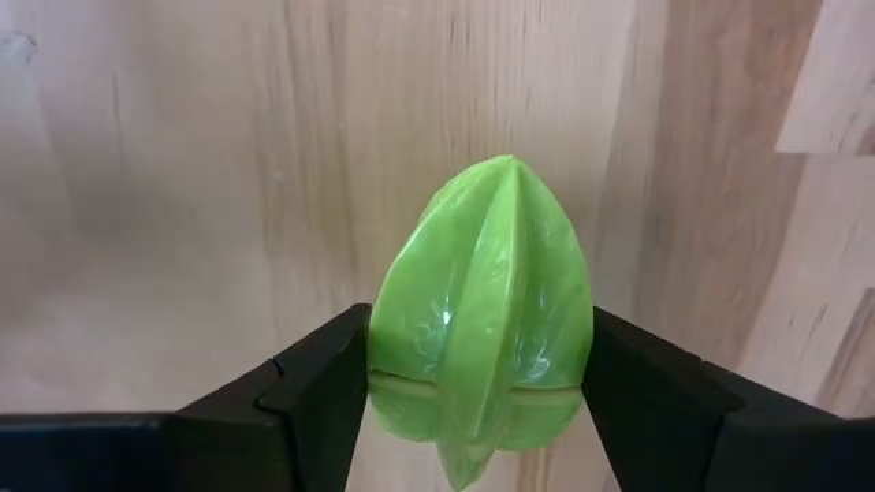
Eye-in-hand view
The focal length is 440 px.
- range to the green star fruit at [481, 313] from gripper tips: 2.6 cm
